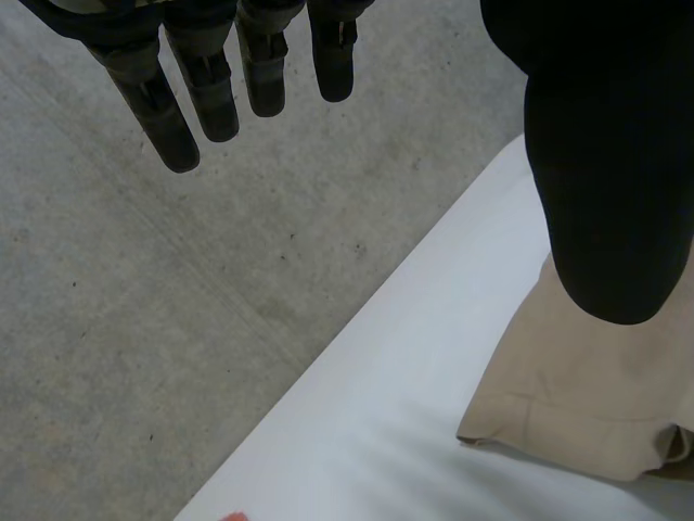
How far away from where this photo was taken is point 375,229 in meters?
0.756

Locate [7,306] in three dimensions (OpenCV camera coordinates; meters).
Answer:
(-0.424, 0.053, 0.525)

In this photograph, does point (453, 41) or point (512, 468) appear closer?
point (512, 468)

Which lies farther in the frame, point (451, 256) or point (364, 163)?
point (364, 163)

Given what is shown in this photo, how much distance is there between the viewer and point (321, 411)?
504 mm

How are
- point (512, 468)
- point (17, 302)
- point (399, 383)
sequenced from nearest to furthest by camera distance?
1. point (512, 468)
2. point (399, 383)
3. point (17, 302)

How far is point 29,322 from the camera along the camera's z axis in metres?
0.532

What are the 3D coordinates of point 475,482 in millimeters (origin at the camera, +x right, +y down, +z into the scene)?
(81, 138, 268)

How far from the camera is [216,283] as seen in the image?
2.076ft

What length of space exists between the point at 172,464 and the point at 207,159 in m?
0.441

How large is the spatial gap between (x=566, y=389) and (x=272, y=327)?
46.5 cm

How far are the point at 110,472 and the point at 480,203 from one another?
66.5 centimetres

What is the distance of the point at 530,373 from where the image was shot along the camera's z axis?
0.302 meters

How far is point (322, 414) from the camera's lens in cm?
49.9

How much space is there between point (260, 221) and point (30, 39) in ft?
1.273

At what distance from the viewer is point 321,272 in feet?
2.310

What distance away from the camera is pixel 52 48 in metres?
0.580

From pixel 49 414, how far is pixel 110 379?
0.076 metres

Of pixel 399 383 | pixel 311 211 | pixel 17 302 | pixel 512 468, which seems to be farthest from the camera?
pixel 311 211

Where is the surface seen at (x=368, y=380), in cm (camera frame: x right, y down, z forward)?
(2.3, 13.2, 48.4)

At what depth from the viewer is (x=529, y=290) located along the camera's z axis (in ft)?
1.291

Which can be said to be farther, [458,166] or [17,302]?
[458,166]

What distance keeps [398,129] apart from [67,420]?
27.27 inches
